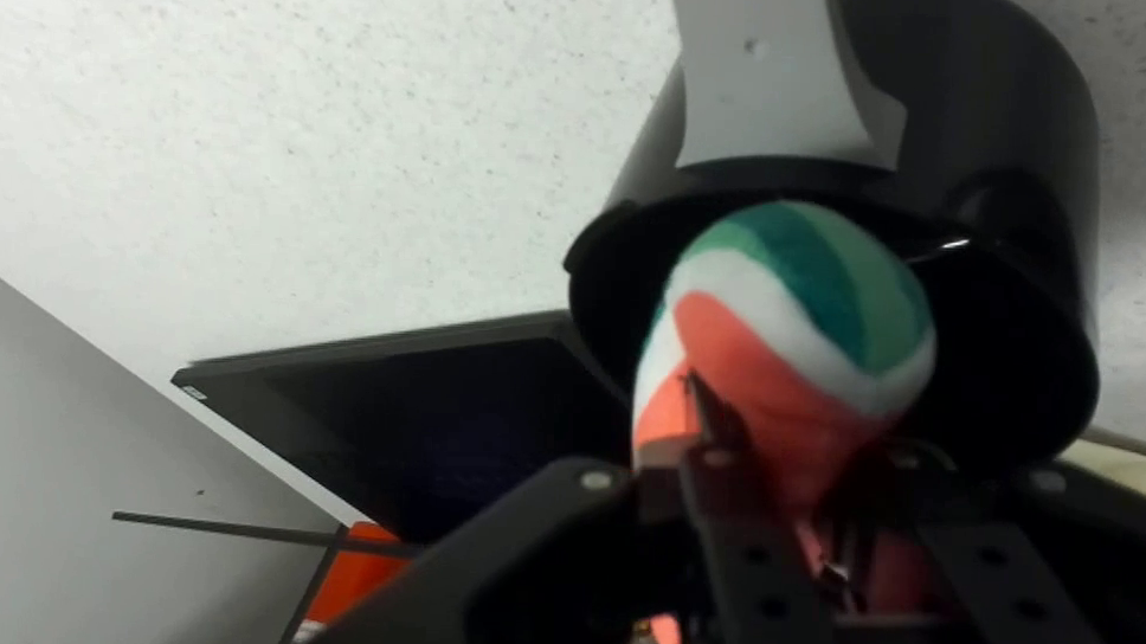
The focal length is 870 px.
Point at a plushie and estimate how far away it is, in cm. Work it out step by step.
Pixel: (781, 337)
Edges: (661, 297), (909, 409)
Size in pixels = √((909 − 661)² + (409 − 297)²) = 272 px
True size ≈ 4.3 cm
Depth = focal length × true size ÷ size in pixels = 870 × 4.3 ÷ 272 = 13.8 cm
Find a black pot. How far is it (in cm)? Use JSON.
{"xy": [965, 78], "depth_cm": 16.7}
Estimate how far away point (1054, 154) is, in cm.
16.8
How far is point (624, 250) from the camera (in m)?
0.185
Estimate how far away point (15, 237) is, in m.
0.524
